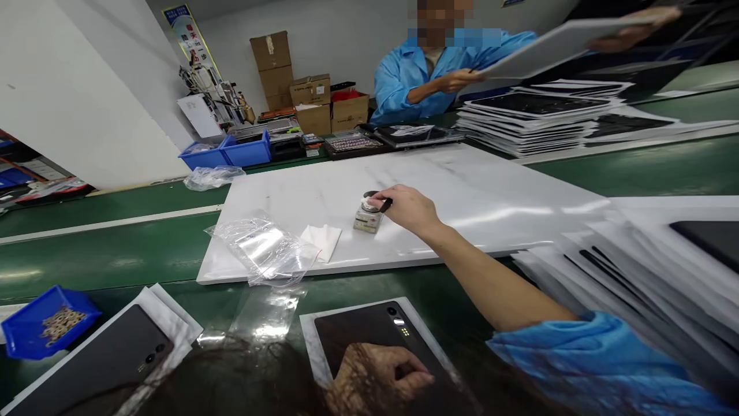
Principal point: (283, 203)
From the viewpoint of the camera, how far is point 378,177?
0.61 m

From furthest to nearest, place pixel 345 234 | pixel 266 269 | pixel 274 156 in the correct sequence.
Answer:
pixel 274 156, pixel 345 234, pixel 266 269

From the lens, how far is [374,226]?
40.0cm

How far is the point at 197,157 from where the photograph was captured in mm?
846

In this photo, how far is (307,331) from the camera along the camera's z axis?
1.072ft

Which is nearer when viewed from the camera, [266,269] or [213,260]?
[266,269]

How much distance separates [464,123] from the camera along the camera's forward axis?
73.9cm

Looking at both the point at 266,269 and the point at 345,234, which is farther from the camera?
the point at 345,234

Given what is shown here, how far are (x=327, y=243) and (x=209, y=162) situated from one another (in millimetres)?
724

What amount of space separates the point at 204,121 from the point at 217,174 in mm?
428

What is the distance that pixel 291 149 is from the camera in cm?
90.9

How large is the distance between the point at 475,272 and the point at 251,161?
845 millimetres

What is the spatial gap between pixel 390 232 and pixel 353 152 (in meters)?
0.48

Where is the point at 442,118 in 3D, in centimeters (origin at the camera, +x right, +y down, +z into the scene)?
(92.9, -66.1, 106.6)

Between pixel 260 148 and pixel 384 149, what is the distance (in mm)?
518

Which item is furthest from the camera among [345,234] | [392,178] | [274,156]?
[274,156]

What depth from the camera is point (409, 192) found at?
0.31 meters

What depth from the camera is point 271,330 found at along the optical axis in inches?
13.28

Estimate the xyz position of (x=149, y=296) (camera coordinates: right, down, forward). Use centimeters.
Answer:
(-30.8, 28.1, 41.9)

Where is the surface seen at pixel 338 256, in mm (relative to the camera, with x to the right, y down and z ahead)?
(117, 150, 394)

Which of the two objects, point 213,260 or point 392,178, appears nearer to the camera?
point 213,260

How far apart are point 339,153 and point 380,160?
159 mm

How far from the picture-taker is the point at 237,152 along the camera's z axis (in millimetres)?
841
